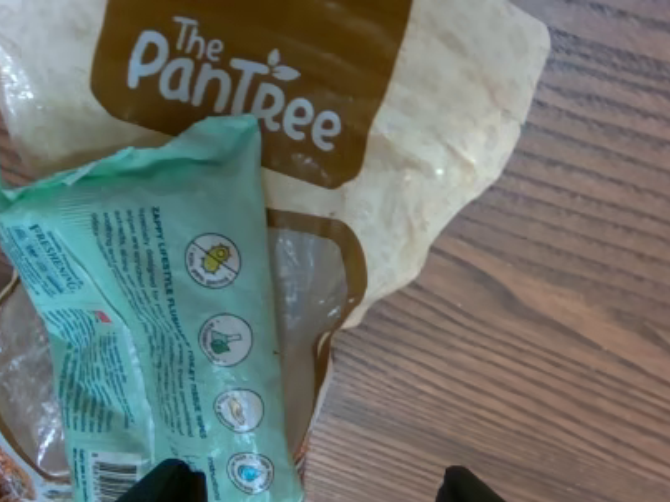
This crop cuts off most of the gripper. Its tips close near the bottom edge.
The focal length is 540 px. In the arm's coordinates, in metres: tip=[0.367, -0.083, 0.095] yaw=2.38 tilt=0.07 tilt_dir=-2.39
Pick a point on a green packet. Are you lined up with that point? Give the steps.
Green packet: pixel (132, 235)
Spot straight below the gripper: (312, 337)
Gap right in the image ~ -0.042 m
Gap up in the image ~ 0.035 m
Image right, in the arm's axes = (cos(yaw), sin(yaw)) = (cos(2.38), sin(2.38)) = (-0.724, 0.690)
Image up, in the arm's axes = (-sin(yaw), cos(yaw)) = (-0.690, -0.724)
Move = gap right * image right + gap up * image up = -0.042 * (-0.724, 0.690) + 0.035 * (-0.690, -0.724) = (0.006, -0.054) m
Goal = tip + move = (0.367, -0.083) + (0.006, -0.054) = (0.373, -0.137) m
Length of the move = sqrt(0.006**2 + (-0.054)**2) = 0.054 m
Lined up (within 0.02 m)? 0.054 >= 0.02, so no
